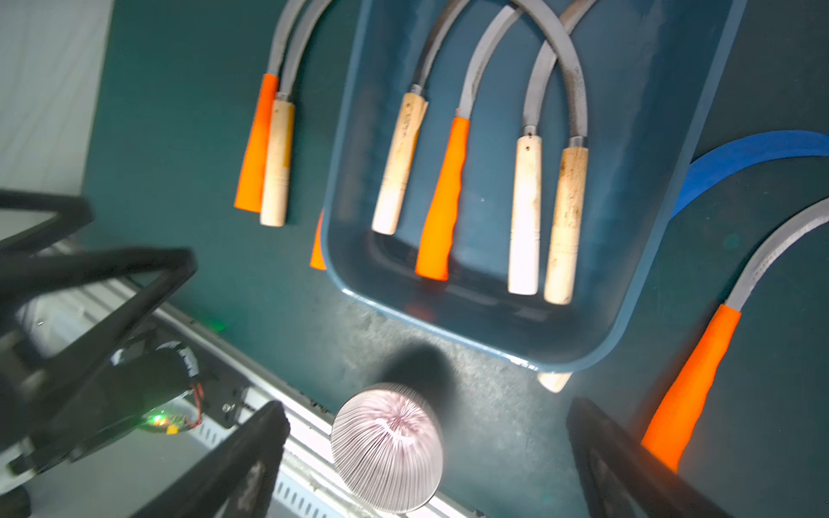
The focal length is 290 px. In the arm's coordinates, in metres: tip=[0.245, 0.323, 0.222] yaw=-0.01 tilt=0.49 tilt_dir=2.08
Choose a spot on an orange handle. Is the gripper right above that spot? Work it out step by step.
Orange handle: pixel (438, 229)
Where the gripper would land: (470, 304)
Error right in the picture ≈ -0.031 m
Error up in the picture ≈ 0.066 m
Picture right, in the arm's axes = (cos(yaw), sin(yaw)) = (cos(-0.01), sin(-0.01)) = (1.000, -0.010)
Picture up, in the arm's axes = (-sin(yaw), cos(yaw)) = (0.010, 1.000)
Move = error right × picture right + error up × picture up = -0.031 × (1.000, -0.010) + 0.066 × (0.010, 1.000) = (-0.030, 0.066) m
New position = tip + move = (0.245, 0.323) + (-0.030, 0.066) = (0.215, 0.389) m
Length of the move = √((-0.030)² + 0.066²) = 0.072 m
Lined up (within 0.02 m)? 0.072 ≥ 0.02, so no
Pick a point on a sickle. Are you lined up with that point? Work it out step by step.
Sickle: pixel (251, 178)
Where the gripper would land: (470, 304)
Error right in the picture ≈ -0.245 m
Error up in the picture ≈ 0.119 m
Picture right, in the arm's axes = (cos(yaw), sin(yaw)) = (cos(-0.01), sin(-0.01)) = (1.000, -0.010)
Picture up, in the arm's axes = (-sin(yaw), cos(yaw)) = (0.010, 1.000)
Move = error right × picture right + error up × picture up = -0.245 × (1.000, -0.010) + 0.119 × (0.010, 1.000) = (-0.244, 0.121) m
New position = tip + move = (0.245, 0.323) + (-0.244, 0.121) = (0.001, 0.444) m
Length of the move = √((-0.244)² + 0.121²) = 0.272 m
Lined up (within 0.02 m)? 0.272 ≥ 0.02, so no
